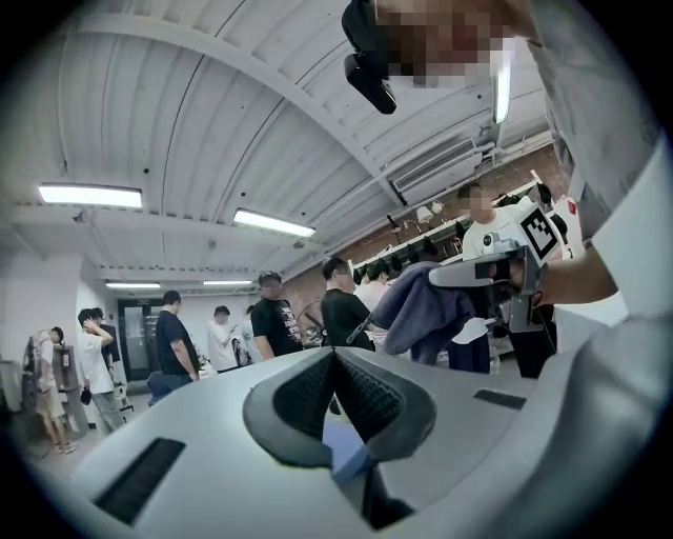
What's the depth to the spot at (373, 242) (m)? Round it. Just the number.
3.38
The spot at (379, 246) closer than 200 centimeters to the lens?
No
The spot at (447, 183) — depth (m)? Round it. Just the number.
2.22
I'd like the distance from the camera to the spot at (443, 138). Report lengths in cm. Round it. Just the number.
154
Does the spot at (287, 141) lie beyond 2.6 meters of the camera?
No
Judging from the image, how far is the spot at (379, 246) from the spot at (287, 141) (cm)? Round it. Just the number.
256
